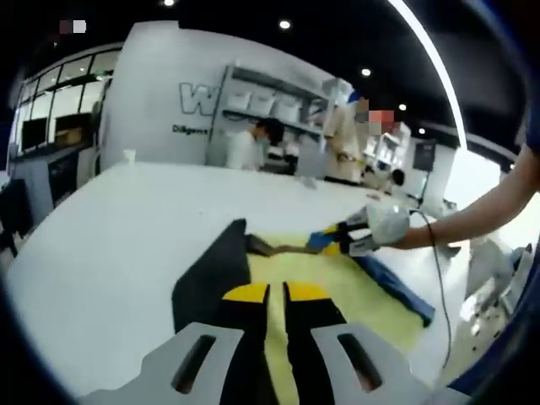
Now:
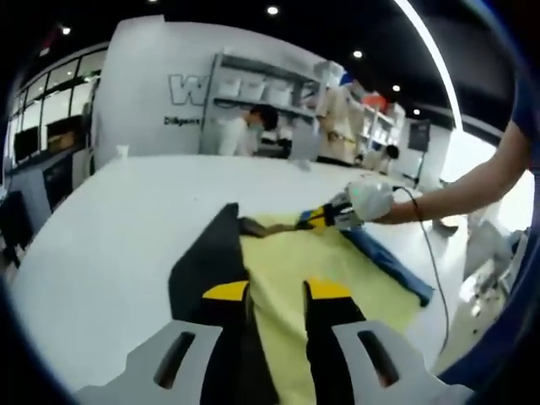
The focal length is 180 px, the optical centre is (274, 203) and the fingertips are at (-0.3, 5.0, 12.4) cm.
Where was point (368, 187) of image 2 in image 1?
[385, 211]
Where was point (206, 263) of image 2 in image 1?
[212, 279]
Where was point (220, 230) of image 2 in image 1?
[227, 246]
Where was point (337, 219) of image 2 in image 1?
[352, 246]
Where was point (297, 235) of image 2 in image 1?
[303, 257]
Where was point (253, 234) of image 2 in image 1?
[259, 252]
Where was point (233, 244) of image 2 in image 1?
[240, 261]
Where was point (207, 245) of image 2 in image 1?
[214, 260]
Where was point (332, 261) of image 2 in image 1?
[339, 284]
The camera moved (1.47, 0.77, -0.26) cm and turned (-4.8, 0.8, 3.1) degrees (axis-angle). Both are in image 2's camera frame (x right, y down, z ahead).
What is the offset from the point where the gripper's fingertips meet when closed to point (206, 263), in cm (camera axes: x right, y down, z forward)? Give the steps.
In image 1: (212, 279)
Lens distortion: too large to triangulate
Depth by eye: about 24.5 cm
Right of the camera: about -10.2 cm
Down from the camera: about 9.1 cm
Offset = (right, down, depth) - fingertips = (-10.2, 9.1, 24.5) - (-0.3, 5.0, 12.4) = (-9.9, 4.1, 12.1) cm
Between the fingers? no
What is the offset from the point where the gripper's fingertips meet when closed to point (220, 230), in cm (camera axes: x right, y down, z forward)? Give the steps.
In image 1: (227, 246)
Lens distortion: small
With the camera's turn undone = (227, 246) rotated by (4.8, -0.8, -3.1) degrees = (227, 233)
Parallax in x = 227 - 220 = 7 px, too small to triangulate
Depth by eye: about 32.4 cm
Right of the camera: about -10.0 cm
Down from the camera: about 5.2 cm
Offset = (right, down, depth) - fingertips = (-10.0, 5.2, 32.4) - (-0.3, 5.0, 12.4) = (-9.7, 0.2, 20.0) cm
Between the fingers? no
